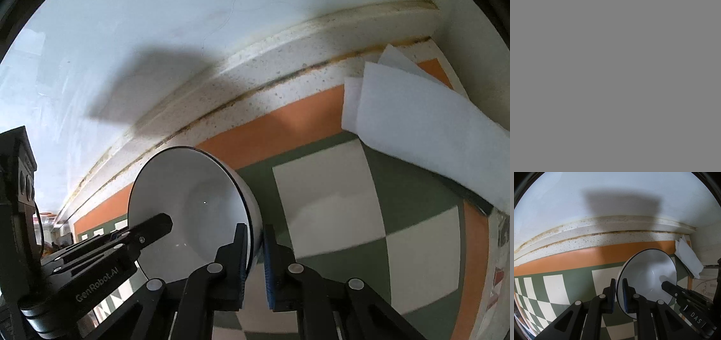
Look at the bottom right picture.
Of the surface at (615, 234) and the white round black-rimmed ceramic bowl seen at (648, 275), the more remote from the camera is the surface at (615, 234).
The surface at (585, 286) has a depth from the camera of 6.3 inches.
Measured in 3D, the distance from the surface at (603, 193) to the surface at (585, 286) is 7.0 inches.
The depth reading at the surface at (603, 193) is 2.9 inches.
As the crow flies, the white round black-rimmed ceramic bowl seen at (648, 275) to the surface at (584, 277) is 5.4 inches.
